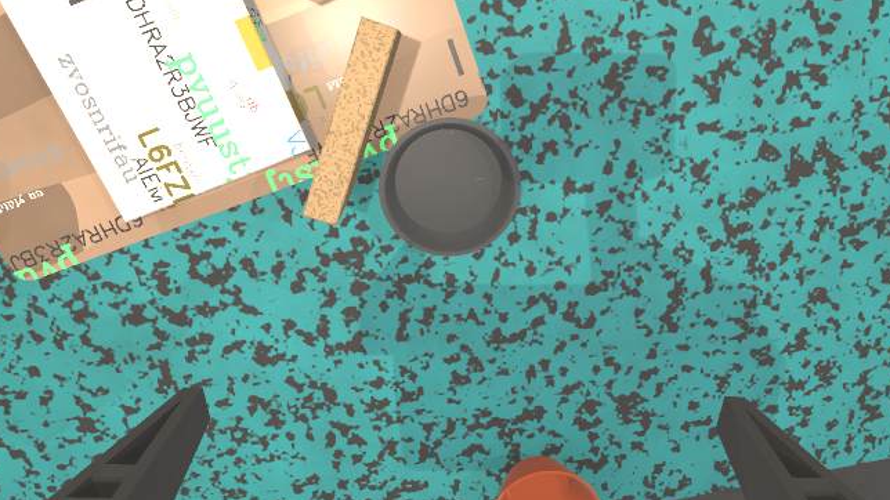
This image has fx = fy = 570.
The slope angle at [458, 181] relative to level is 0 deg.
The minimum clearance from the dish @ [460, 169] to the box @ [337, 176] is 12mm.
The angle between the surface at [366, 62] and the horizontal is 0 deg.
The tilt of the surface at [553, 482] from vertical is 90 deg.
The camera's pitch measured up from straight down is 20 deg.
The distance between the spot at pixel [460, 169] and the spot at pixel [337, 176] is 86mm.
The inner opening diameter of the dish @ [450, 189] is 72mm.
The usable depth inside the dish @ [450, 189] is 18mm.
